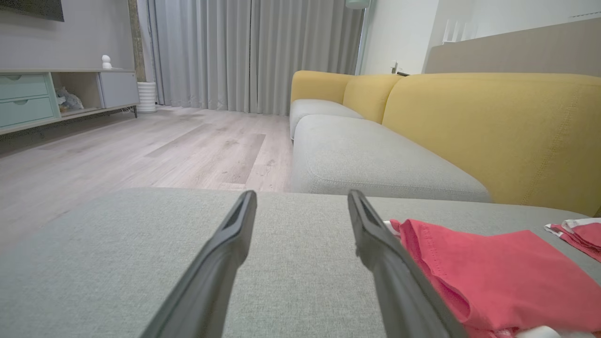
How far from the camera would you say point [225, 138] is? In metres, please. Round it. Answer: 2.08 metres
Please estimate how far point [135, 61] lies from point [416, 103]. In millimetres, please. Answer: 3075 millimetres
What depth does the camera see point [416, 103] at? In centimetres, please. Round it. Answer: 120 centimetres
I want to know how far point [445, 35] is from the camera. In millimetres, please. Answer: 1571 millimetres
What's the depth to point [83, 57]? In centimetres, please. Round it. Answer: 210 centimetres
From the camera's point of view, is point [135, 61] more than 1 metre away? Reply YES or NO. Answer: YES
